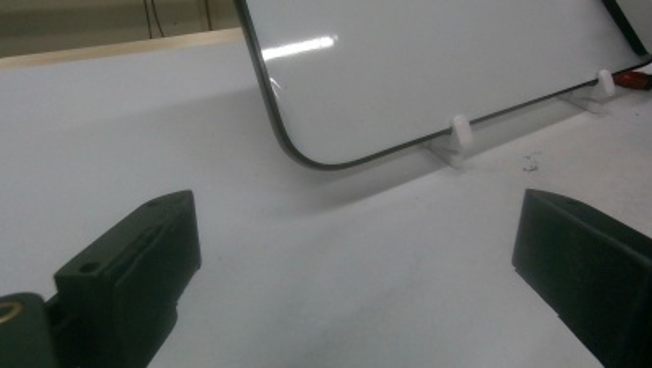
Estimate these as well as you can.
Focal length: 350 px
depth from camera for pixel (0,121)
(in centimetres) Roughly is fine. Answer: Approximately 26 centimetres.
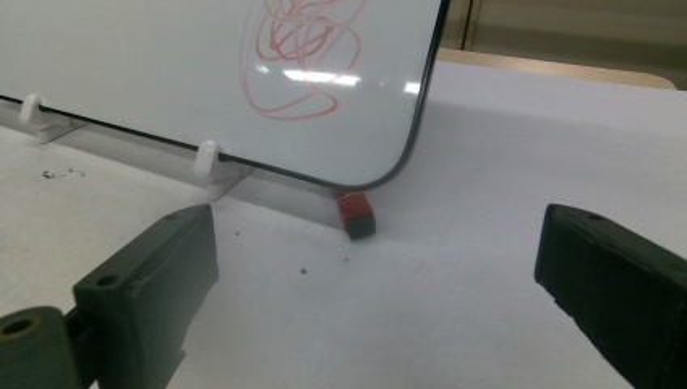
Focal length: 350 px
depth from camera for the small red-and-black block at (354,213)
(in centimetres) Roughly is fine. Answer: Approximately 18 centimetres.
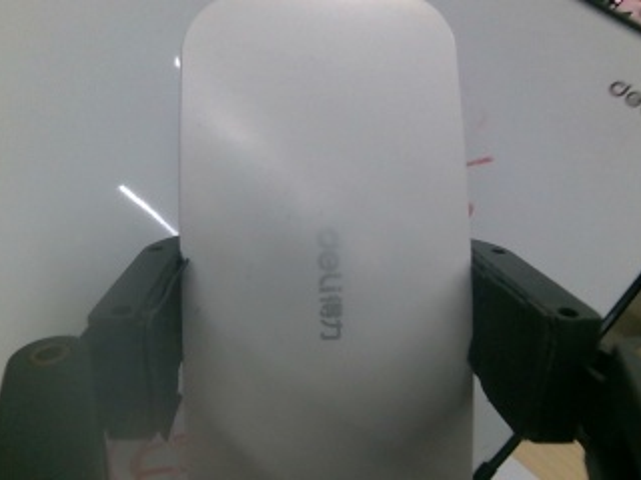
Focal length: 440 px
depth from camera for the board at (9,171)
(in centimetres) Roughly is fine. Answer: Approximately 16 centimetres.
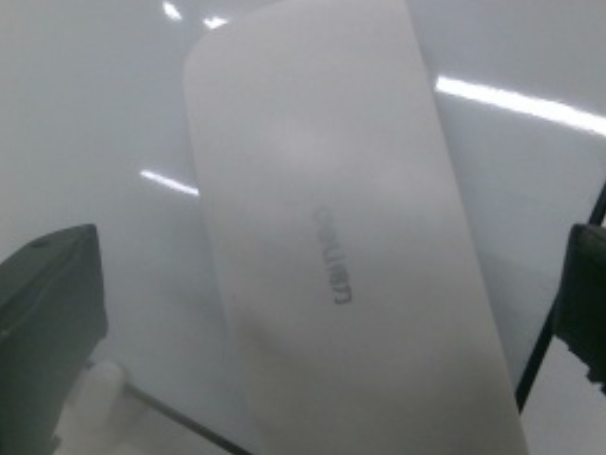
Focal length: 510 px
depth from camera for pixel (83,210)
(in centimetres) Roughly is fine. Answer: Approximately 16 centimetres.
